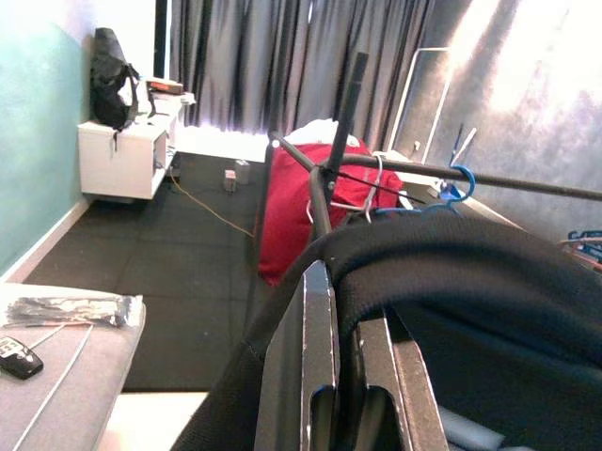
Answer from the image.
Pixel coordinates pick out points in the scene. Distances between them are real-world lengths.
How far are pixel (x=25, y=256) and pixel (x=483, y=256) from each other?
approx 171.0cm
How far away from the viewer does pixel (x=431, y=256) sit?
Estimated at 9.4cm.
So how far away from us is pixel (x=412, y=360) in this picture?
It's about 6.8cm away.
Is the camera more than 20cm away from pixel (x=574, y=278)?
nope
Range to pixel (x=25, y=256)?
It's roughly 141.8cm from the lens.
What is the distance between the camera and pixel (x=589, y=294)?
9.3cm from the camera.
